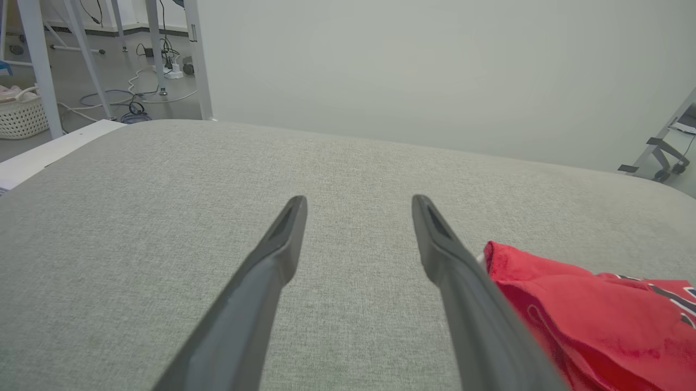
Given the garment at (592, 320) and point (617, 132), the farther one from the lens is point (617, 132).
Ranking point (383, 70) and point (202, 300) by depth, the farther comes out as point (383, 70).
The camera is separated from point (113, 82) by 57.4 inches.
Measured from the camera, point (215, 156) is 12.8 inches away.
A straight line from point (617, 132) to the garment at (592, 320) would be 30.5 inches long.
